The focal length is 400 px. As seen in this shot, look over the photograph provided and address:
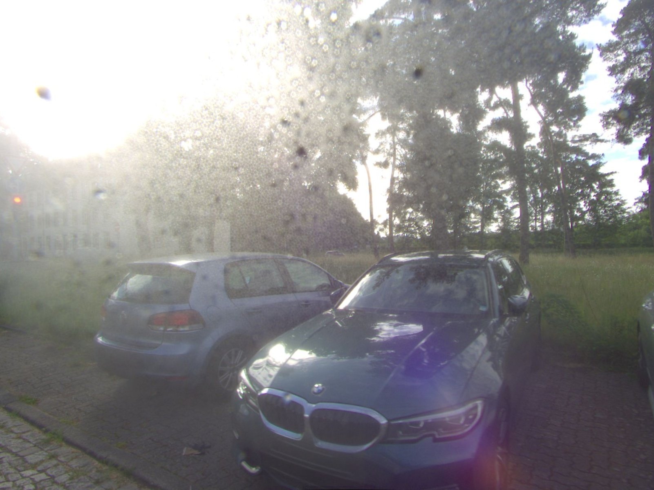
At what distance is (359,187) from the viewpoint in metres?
22.6

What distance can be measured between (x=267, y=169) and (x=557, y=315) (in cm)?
1841

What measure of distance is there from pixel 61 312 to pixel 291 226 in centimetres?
1974

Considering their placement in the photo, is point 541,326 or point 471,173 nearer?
point 541,326

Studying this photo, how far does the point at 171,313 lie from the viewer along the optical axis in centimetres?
385

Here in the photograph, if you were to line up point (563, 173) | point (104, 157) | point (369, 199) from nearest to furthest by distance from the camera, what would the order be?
point (104, 157) → point (369, 199) → point (563, 173)

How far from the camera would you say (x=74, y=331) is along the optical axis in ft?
21.7

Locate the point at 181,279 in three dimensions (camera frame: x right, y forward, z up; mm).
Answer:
(-1479, 4169, -335)

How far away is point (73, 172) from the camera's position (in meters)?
19.8

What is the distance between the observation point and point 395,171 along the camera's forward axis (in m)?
50.9

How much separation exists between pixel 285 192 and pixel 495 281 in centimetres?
2142

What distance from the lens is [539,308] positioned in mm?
5406

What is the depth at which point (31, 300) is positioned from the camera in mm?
8327

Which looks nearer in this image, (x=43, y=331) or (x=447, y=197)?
(x=43, y=331)

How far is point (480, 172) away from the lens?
29.3 feet

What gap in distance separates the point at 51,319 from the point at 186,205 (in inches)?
887

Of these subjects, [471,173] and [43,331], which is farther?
[471,173]

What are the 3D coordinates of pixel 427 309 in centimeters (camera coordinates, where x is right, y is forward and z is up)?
(110, 434, -68)

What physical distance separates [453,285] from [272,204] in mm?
18960

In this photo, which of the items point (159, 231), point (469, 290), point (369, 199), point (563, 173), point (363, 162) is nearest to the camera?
point (469, 290)

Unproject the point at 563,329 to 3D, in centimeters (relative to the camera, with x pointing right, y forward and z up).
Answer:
(298, 489, -102)

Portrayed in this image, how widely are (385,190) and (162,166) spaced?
31.4 meters

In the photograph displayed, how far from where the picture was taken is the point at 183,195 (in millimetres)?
28342
